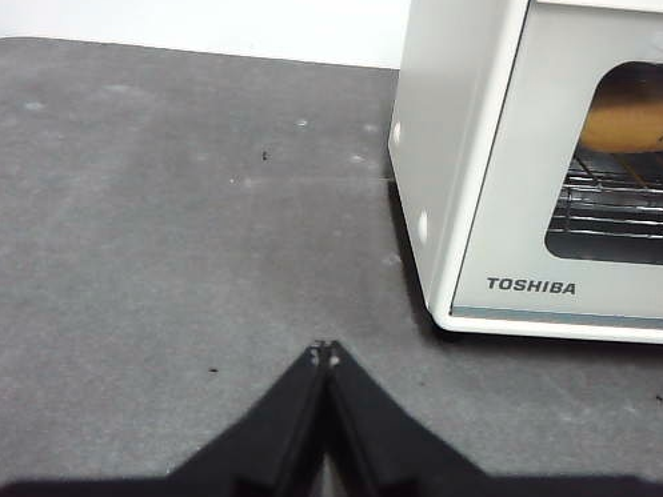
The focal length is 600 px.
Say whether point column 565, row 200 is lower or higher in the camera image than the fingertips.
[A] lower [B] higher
B
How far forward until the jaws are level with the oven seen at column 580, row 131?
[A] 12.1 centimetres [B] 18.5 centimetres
A
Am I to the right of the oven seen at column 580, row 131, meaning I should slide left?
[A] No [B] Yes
A
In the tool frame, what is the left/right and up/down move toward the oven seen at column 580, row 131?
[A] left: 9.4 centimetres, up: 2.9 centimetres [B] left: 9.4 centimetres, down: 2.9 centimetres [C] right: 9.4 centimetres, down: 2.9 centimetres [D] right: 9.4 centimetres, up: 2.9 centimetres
D
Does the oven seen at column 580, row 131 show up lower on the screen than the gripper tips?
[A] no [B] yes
A
